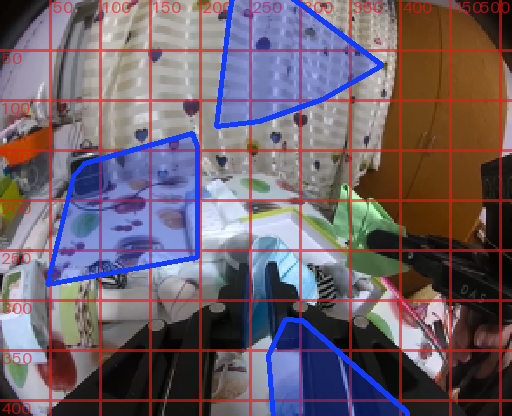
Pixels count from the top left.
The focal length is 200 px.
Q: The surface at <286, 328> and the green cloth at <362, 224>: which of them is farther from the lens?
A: green cloth at <362, 224>
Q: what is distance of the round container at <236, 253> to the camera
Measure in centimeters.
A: 26.8
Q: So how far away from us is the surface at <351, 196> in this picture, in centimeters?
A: 13.4
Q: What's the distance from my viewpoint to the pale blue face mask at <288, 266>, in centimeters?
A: 13.3
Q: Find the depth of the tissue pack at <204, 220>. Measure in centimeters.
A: 30.2
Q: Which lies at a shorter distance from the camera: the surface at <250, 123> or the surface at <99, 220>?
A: surface at <99, 220>
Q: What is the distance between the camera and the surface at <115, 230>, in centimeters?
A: 33.0
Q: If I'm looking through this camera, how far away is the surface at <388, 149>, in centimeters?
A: 83.6
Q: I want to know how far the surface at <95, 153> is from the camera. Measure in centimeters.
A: 35.7
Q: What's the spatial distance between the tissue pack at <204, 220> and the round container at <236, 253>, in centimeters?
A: 7.7
